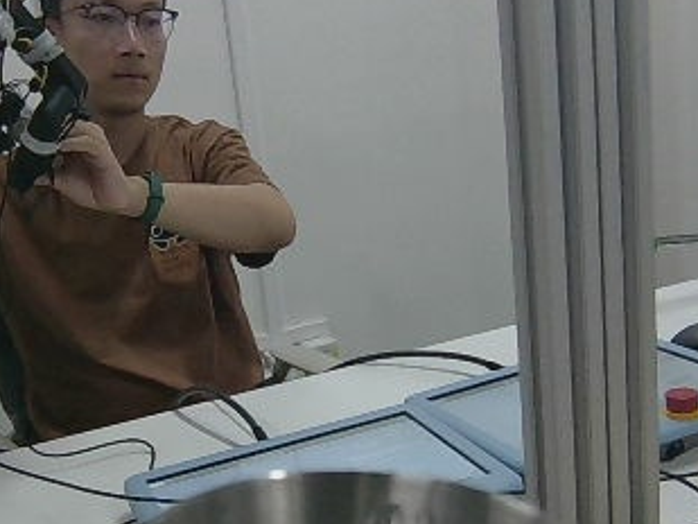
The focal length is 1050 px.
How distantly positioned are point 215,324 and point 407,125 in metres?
1.280

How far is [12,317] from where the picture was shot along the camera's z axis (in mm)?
1472

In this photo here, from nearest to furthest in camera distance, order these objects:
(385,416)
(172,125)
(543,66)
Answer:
(543,66) → (385,416) → (172,125)

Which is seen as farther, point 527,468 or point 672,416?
point 672,416

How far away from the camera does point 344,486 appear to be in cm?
29.9

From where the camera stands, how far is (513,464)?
89.0 centimetres

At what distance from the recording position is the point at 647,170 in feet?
1.659

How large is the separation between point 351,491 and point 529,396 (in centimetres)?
23.5

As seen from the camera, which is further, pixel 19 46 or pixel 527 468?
pixel 19 46

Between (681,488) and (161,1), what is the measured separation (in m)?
0.983

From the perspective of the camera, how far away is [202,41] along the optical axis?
95.20 inches

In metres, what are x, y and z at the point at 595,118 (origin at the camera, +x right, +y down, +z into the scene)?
(0.110, -0.064, 0.490)

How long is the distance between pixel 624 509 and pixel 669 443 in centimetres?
41.0

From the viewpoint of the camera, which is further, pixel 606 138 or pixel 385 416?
pixel 385 416

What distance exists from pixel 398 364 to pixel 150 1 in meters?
0.612

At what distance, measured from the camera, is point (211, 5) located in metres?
2.416

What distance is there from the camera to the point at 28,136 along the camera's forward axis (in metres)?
1.042

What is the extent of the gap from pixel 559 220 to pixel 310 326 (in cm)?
216.7

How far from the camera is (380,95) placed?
264.0 cm

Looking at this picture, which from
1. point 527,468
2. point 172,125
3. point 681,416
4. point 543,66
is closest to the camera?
point 543,66

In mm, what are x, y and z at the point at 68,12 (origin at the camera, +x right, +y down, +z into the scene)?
(-381, -340, 1428)

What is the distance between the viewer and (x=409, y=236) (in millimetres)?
2732

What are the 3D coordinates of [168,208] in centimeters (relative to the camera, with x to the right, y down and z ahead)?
(-21.3, -6.3, 123.2)
